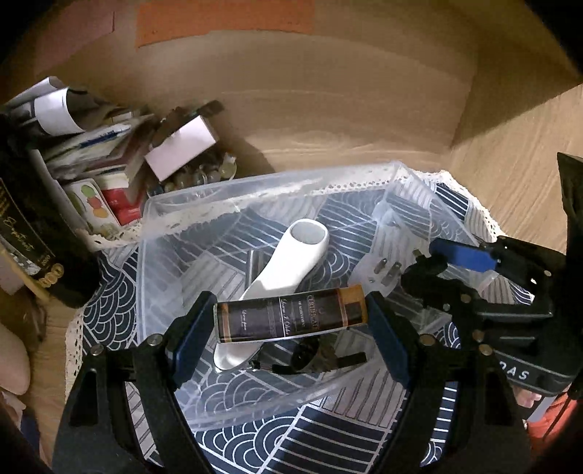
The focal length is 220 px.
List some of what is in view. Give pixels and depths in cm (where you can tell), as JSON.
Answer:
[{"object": "small grey block", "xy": [255, 266]}, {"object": "clear plastic bin", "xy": [233, 204]}, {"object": "navy-and-white patterned cloth", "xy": [321, 438]}, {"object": "small brown-and-black labelled tube", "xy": [292, 315], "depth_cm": 10.3}, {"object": "white plug adapter", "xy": [379, 270], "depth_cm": 17.3}]

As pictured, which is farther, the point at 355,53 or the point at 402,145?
the point at 402,145

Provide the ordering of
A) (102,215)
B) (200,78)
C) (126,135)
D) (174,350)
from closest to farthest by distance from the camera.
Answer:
(174,350), (126,135), (102,215), (200,78)

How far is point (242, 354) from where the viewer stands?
0.399 feet

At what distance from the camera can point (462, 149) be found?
31.4cm

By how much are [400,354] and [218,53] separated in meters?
0.297

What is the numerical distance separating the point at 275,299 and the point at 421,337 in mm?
70

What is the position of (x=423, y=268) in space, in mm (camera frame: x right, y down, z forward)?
(89, 23, 131)

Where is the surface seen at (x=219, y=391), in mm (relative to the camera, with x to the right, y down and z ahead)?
(-53, 114, 128)

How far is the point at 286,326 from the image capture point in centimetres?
10.1

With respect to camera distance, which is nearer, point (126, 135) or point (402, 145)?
point (126, 135)

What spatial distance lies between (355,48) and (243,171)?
0.770 feet

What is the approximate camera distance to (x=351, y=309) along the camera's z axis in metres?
0.106

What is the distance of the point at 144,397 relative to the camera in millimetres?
41

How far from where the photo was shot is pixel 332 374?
143 millimetres

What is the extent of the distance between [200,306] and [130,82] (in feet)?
0.884

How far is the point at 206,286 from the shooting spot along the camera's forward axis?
0.612 feet

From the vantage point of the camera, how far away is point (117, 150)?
136 millimetres
